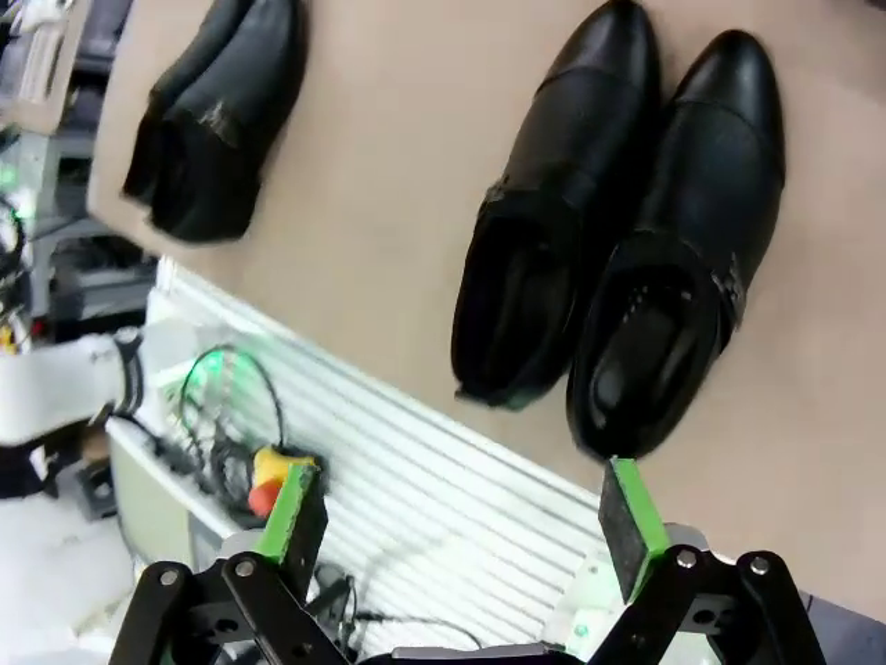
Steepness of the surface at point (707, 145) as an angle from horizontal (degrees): 25 deg
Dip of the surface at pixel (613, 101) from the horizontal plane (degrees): 28 deg
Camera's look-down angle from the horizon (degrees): 60 deg
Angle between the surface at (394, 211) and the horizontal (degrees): 0 deg
